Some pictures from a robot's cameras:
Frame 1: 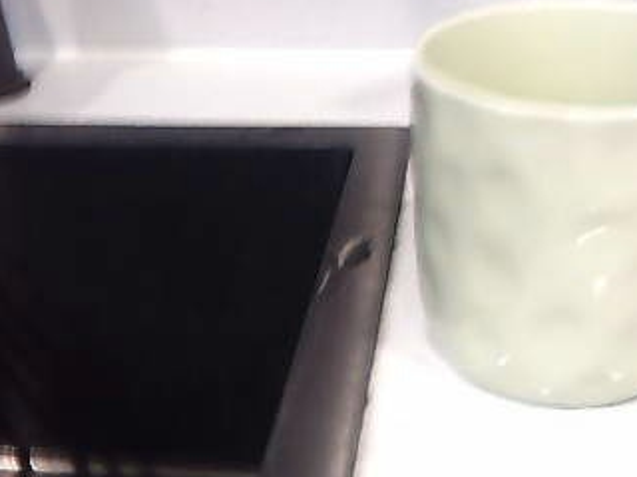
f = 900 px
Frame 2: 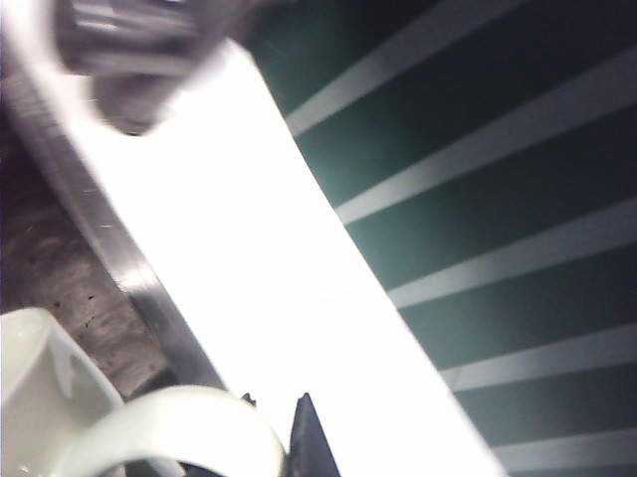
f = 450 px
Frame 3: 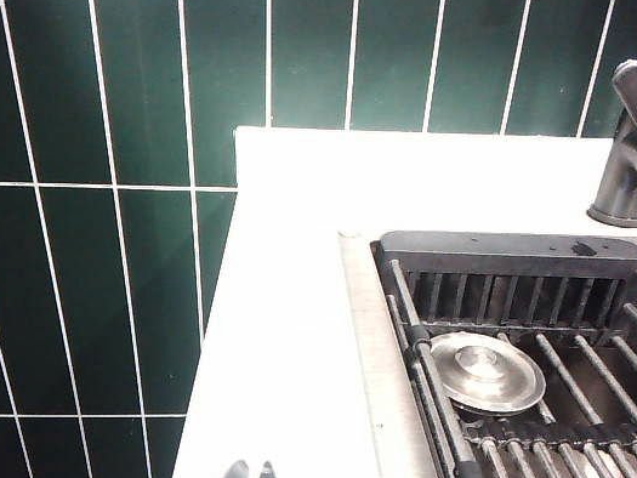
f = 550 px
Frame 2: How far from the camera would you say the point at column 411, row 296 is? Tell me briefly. About 341 millimeters from the camera.
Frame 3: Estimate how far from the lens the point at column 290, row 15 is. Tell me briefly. Somewhere near 499 millimeters.
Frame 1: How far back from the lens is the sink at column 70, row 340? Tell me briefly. Approximately 483 millimeters.
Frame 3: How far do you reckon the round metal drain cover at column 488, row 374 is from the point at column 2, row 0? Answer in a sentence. I get 505 millimeters.
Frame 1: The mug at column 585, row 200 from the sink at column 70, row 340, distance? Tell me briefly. Estimated: 337 millimeters.
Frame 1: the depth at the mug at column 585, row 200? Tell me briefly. Around 215 millimeters.
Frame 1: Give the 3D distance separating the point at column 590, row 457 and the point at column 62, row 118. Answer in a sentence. They're about 330 millimeters apart.
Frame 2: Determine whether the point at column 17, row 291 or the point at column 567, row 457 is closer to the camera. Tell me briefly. the point at column 17, row 291
